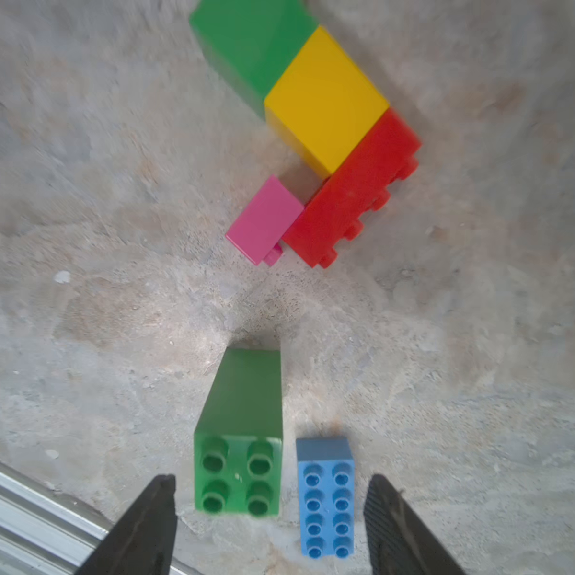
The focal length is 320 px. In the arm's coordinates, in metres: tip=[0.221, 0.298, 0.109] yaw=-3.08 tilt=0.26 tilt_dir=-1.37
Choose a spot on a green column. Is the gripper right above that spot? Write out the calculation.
Green column: at (242, 398)
Spot straight below the gripper: (273, 444)
Gap right in the image ≈ -0.014 m
Gap up in the image ≈ 0.005 m
Image right, in the arm's axes = (cos(yaw), sin(yaw)) = (cos(-3.08), sin(-3.08)) = (-0.998, -0.062)
Image up, in the arm's axes = (-sin(yaw), cos(yaw)) = (0.062, -0.998)
Move = gap right × image right + gap up × image up = -0.014 × (-0.998, -0.062) + 0.005 × (0.062, -0.998) = (0.014, -0.004) m
Target = tip + move = (0.221, 0.298) + (0.014, -0.004) = (0.235, 0.294) m
Distance to move = √(0.014² + (-0.004)²) = 0.015 m
Lined up (within 0.02 m)? 0.015 < 0.02, so yes
